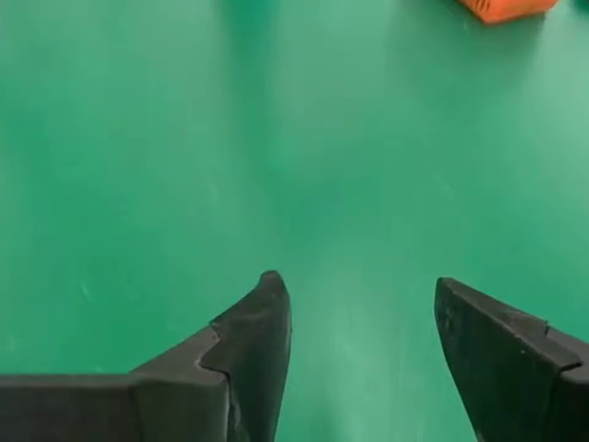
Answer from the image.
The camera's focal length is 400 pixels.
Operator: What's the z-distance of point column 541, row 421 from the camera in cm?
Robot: 5.9 cm
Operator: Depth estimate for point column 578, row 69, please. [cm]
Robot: 34.0 cm
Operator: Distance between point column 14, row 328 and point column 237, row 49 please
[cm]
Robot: 23.8 cm
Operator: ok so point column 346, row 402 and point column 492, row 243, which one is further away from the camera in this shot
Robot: point column 492, row 243
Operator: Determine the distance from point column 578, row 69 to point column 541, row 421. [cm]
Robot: 39.6 cm
